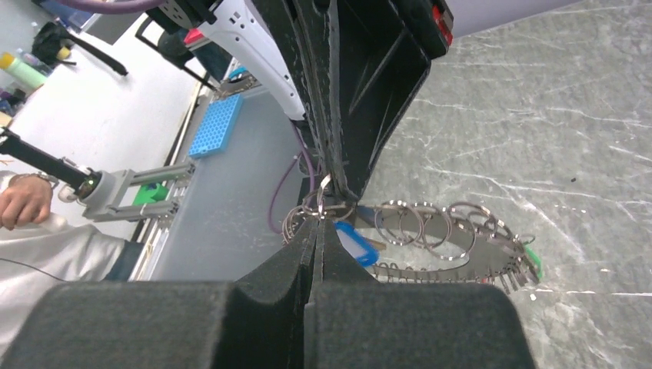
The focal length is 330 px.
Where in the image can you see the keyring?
(454, 250)

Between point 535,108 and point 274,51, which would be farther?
point 535,108

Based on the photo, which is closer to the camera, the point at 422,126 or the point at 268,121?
the point at 422,126

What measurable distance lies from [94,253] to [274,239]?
587 millimetres

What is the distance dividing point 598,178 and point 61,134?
2.609m

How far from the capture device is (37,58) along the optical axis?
2.062 m

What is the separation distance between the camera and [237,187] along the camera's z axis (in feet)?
2.548

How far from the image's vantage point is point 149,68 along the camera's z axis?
262.1 cm

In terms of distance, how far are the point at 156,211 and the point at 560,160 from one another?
0.888 m

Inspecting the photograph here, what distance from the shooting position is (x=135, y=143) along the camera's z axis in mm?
2467

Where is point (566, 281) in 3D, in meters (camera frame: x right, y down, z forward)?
(0.276, 0.117, 0.390)

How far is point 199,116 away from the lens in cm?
289.7

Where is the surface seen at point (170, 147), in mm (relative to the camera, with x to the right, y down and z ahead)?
(-1334, -294, 2740)

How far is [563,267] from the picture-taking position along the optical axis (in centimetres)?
39.8

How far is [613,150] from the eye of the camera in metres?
0.437

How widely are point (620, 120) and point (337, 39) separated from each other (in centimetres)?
50.9

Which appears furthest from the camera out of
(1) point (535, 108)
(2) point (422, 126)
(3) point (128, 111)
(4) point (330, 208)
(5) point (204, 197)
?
(3) point (128, 111)

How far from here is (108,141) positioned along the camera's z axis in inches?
90.21
